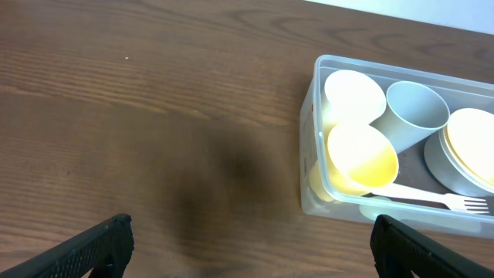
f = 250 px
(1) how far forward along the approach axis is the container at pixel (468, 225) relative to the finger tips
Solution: Approx. 4.9 inches.
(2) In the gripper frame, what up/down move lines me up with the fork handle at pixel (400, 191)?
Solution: Down: 5.4 inches.
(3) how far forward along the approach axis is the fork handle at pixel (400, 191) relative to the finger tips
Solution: Approx. 7.8 inches.
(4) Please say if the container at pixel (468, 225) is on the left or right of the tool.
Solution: Right.
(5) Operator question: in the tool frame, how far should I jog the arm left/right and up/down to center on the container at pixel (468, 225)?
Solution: Right: 9.1 inches and down: 4.9 inches.
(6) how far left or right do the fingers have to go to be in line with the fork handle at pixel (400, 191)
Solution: Right: 8.0 inches.
